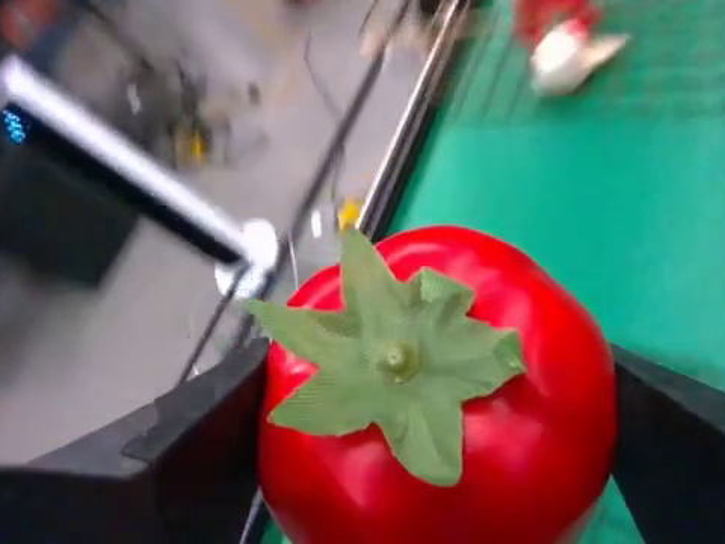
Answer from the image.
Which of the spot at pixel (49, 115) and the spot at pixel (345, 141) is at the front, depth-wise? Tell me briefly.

The spot at pixel (49, 115), by the look of it.

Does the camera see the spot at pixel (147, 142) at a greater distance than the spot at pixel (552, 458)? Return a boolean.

True

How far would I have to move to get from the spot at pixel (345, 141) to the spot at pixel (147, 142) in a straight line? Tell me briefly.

1.55m or so.

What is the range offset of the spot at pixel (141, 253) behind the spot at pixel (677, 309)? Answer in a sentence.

The gap is 2.18m.

